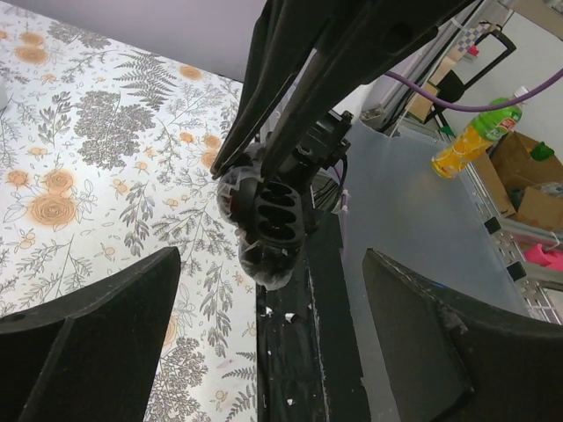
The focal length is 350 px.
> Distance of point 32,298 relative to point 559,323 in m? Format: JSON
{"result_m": 0.812}
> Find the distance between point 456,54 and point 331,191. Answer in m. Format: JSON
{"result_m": 0.631}
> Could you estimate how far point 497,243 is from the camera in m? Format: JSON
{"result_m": 0.697}
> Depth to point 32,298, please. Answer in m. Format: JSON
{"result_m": 0.315}
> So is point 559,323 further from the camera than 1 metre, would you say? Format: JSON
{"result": false}
